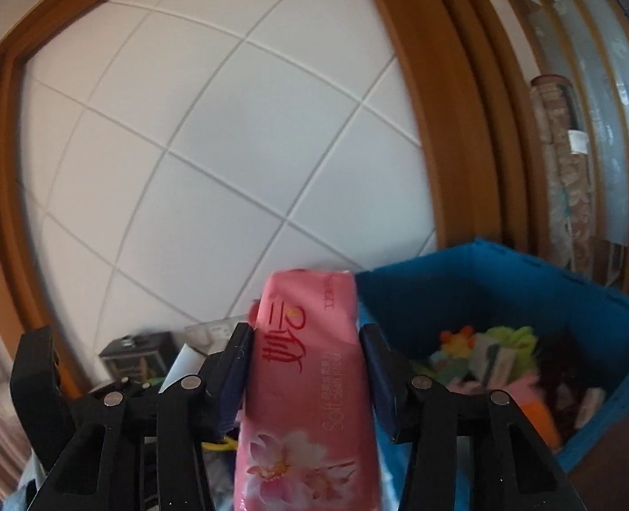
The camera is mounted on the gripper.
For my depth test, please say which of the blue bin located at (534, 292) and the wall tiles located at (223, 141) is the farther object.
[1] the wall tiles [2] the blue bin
[1] the wall tiles

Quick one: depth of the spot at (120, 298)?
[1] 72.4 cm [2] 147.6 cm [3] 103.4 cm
[1] 72.4 cm

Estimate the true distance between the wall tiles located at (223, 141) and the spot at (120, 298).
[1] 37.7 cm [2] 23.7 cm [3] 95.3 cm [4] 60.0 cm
[4] 60.0 cm

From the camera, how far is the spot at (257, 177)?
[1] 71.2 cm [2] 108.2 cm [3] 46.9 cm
[1] 71.2 cm

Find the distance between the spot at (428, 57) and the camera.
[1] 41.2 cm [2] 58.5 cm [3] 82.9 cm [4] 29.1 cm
[2] 58.5 cm

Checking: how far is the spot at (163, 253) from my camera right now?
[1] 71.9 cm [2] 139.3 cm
[1] 71.9 cm

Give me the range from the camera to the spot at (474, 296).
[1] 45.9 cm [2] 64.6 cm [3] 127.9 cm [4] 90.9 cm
[2] 64.6 cm

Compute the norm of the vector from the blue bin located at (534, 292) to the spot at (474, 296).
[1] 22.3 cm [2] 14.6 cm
[1] 22.3 cm

